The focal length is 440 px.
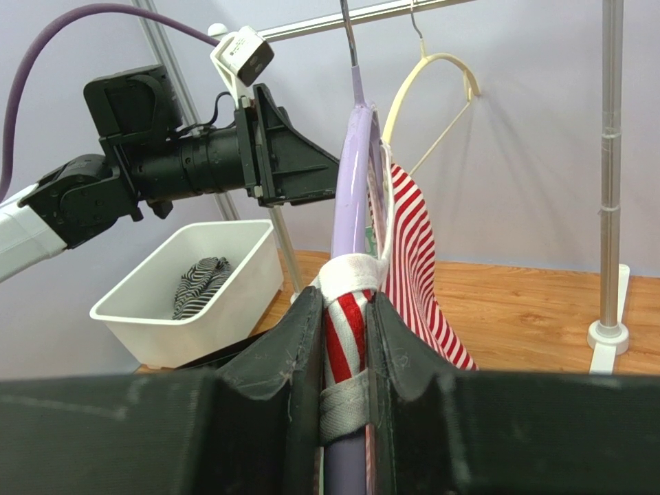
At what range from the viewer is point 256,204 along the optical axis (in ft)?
3.984

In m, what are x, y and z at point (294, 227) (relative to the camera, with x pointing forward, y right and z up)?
(1.188, -0.092, 0.054)

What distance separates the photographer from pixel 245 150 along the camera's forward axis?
38.5 cm

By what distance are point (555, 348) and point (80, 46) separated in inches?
41.61

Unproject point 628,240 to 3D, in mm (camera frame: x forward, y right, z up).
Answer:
(793, 554, 13)

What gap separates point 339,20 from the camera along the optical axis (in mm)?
597

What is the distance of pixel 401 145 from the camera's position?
0.904 meters

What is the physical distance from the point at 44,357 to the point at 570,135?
1049mm

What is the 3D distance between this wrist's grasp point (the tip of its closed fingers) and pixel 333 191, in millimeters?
245

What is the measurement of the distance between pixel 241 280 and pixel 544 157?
61.4 centimetres

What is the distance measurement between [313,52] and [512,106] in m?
0.399

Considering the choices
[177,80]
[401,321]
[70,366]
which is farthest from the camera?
[177,80]

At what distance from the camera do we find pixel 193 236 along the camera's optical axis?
1114mm

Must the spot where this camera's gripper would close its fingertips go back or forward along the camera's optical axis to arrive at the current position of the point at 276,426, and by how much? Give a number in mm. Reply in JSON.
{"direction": "back", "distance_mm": 97}

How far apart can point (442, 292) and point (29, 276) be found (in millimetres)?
799

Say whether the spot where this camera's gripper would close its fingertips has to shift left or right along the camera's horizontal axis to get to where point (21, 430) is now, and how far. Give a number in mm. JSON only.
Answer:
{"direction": "left", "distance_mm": 28}

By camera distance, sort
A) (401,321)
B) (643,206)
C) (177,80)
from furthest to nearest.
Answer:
1. (177,80)
2. (643,206)
3. (401,321)

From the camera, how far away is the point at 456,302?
88.4cm

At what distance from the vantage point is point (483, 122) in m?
0.800

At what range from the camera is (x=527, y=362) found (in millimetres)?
718

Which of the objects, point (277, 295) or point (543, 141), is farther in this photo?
point (277, 295)

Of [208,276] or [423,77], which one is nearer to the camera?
[423,77]

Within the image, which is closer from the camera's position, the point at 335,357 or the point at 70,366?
the point at 335,357

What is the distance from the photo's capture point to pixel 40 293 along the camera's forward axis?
85.7 cm

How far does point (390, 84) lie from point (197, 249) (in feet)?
2.013

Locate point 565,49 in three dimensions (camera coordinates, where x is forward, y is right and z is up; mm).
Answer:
(677, 372, 313)

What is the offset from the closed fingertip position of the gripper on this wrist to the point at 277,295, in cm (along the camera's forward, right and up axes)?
(89.4, -12.7, -9.5)
